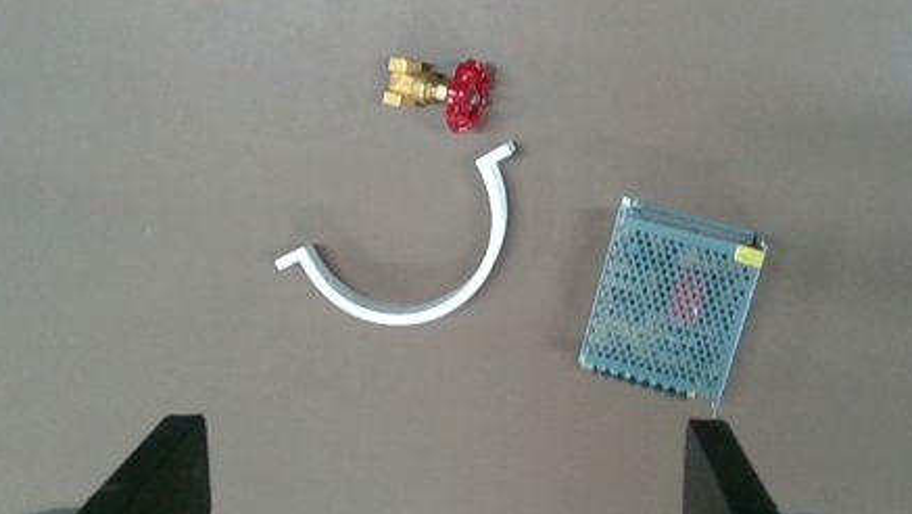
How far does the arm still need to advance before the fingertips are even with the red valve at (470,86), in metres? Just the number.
0.399
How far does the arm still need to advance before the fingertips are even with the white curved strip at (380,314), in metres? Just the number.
0.433
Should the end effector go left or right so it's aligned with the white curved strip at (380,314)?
left
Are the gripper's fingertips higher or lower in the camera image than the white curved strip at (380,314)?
lower
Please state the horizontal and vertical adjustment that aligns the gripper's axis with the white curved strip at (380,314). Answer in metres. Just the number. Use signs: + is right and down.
[-0.077, 0.093]
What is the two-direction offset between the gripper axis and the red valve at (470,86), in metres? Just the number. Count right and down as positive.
[-0.009, -0.076]
